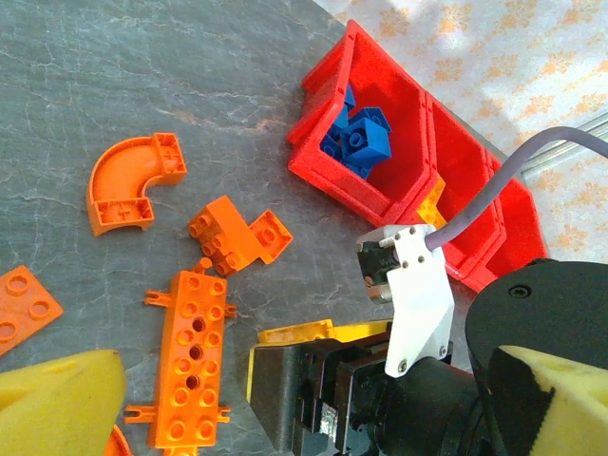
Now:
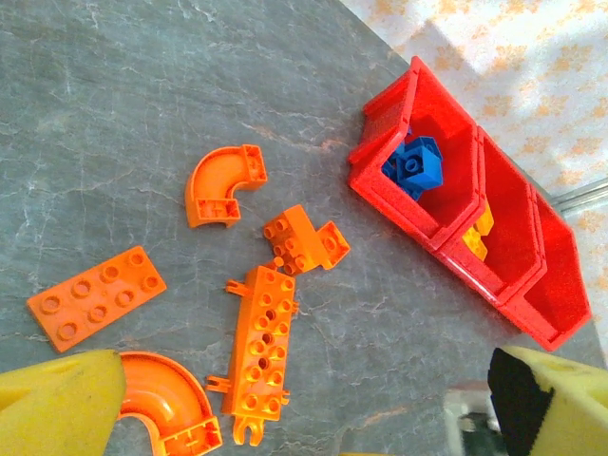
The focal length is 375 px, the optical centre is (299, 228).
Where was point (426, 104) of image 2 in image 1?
[368, 72]
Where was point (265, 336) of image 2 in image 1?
[194, 351]
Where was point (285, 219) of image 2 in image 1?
[208, 214]
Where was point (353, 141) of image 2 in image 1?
[293, 118]
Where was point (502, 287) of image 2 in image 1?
[462, 259]
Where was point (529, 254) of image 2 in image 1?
[488, 222]
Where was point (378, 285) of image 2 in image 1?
[330, 273]
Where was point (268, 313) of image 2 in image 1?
[195, 323]
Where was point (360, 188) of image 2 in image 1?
[299, 170]
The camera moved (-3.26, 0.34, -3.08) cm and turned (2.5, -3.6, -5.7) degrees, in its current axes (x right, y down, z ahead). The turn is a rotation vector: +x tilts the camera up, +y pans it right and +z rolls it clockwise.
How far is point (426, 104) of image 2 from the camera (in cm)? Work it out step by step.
Same point in image 1: (368, 72)
Lens distortion: small
With the camera's turn undone = (368, 72) rotated by (-2.5, 3.6, 5.7) degrees = (406, 97)
Shift in x = 406 − 426 = -20 px
Pixels from centre = 406 − 299 = 107 px
Depth = (focal length × move right − pixels from centre × move ahead) ÷ shift = (375 × (-3.26) − 107 × (-3.08)) ÷ (-20) = (-1222.5 − (-329.56)) ÷ (-20) = -892.94 ÷ (-20) = 44.6 cm
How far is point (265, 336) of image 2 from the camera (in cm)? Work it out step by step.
Same point in image 1: (194, 351)
Lens distortion: small
With the camera's turn undone = (194, 351) rotated by (-2.5, 3.6, 5.7) degrees = (205, 357)
Shift in x = 205 − 265 = -60 px
Pixels from centre = 205 − 299 = -94 px
Depth = (focal length × move right − pixels from centre × move ahead) ÷ shift = (375 × (-3.26) − (-94) × (-3.08)) ÷ (-60) = (-1222.5 − 289.52) ÷ (-60) = -1512.02 ÷ (-60) = 25.2 cm
